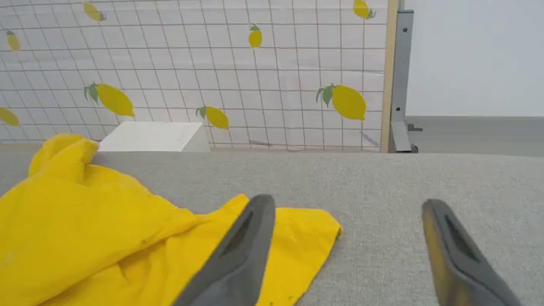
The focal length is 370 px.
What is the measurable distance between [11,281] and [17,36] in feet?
2.951

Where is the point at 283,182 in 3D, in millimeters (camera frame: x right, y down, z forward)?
(12, 31, 382)

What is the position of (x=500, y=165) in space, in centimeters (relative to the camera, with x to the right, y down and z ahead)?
(25.1, 1.4, 37.7)

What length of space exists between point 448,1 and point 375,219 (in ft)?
2.554

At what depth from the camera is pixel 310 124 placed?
934 mm

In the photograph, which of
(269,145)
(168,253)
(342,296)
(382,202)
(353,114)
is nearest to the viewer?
(342,296)

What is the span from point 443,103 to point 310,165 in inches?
30.11

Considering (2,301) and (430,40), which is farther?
(430,40)

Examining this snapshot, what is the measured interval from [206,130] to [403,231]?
0.774 metres

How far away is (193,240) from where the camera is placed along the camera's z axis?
0.306m

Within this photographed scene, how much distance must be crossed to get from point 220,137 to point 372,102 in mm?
409

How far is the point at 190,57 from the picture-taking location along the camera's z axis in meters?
0.908

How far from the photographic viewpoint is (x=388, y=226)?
30.8 centimetres

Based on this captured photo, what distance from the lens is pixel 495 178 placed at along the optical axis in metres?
0.356

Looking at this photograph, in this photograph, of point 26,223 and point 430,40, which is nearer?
point 26,223

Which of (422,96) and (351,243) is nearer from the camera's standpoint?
(351,243)

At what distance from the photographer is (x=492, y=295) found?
65 mm

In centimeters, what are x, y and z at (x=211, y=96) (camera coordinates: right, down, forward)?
(-14.5, -13.8, 95.4)

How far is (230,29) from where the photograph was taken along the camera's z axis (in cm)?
85.1

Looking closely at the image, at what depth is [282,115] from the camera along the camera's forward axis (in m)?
0.938

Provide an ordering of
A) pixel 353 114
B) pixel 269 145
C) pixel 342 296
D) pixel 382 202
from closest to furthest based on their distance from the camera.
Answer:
pixel 342 296, pixel 382 202, pixel 353 114, pixel 269 145

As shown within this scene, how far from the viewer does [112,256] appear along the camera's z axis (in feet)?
0.944

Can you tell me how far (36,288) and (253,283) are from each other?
0.803 ft
